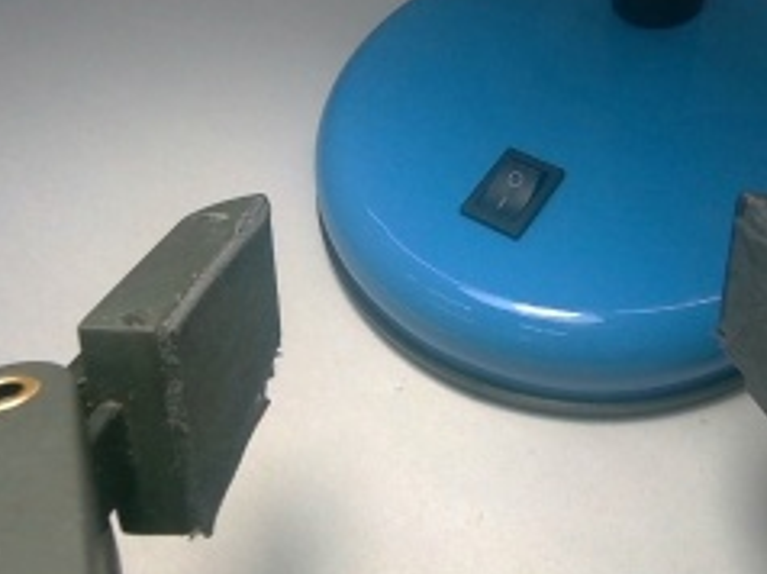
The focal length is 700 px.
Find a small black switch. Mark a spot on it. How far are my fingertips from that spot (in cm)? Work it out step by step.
Where the fingertips would meet: at (504, 301), depth ≈ 11.2 cm
Small black switch: at (510, 195), depth ≈ 15.4 cm
Ahead = object depth - fingertip depth = 15.4 - 11.2 = 4.2 cm
Right of the fingertips ≈ 0.5 cm
Down from the fingertips ≈ -2.0 cm
Straight-line distance = √(ahead² + right² + down²) = √(4.2² + 0.5² + (-2.0)²) = 4.7 cm
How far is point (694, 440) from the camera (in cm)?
14.6
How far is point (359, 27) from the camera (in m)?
0.230
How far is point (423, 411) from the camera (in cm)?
15.6
